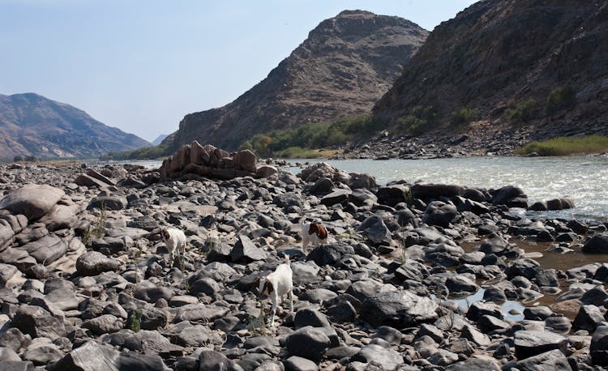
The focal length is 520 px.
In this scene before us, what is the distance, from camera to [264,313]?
6.45 meters

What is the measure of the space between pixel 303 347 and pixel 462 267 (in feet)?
15.6

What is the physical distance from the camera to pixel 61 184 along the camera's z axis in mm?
25297

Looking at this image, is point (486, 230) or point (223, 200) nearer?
point (486, 230)

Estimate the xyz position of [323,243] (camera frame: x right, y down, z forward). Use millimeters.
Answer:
(377, 1146, 10281)

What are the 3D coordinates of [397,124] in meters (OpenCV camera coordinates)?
(13.59, -8.89, 75.50)

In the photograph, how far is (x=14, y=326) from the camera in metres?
5.50

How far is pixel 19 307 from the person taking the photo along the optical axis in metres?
5.91

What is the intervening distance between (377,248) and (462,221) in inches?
170

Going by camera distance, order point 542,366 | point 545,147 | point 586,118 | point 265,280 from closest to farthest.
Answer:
1. point 542,366
2. point 265,280
3. point 545,147
4. point 586,118

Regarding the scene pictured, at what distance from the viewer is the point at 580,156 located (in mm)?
34531

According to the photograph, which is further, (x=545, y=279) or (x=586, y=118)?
(x=586, y=118)

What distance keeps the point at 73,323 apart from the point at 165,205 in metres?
10.4

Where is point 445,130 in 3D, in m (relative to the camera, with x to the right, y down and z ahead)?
(17.44, -6.75, 64.12)

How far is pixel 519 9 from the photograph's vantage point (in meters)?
78.4

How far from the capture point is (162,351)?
5.20 meters

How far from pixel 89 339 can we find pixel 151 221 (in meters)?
6.96

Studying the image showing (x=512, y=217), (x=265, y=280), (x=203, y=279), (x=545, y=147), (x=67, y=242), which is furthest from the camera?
(x=545, y=147)

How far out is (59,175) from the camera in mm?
38656

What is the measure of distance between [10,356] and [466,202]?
45.3 feet

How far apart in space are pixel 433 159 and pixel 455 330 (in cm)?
3917

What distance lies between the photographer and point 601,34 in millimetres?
57250
